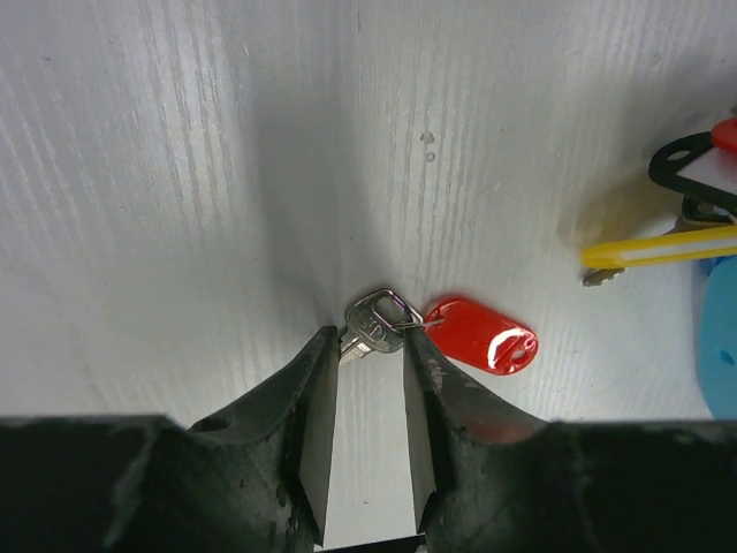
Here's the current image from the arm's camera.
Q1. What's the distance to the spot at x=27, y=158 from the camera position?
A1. 4.3 inches.

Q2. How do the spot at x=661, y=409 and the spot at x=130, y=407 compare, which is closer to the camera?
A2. The spot at x=130, y=407.

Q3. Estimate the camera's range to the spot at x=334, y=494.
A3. 7.6 inches.

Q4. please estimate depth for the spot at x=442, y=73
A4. 4.6 inches.

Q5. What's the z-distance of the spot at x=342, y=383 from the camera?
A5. 6.4 inches.

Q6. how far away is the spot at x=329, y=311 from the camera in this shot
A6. 5.8 inches.

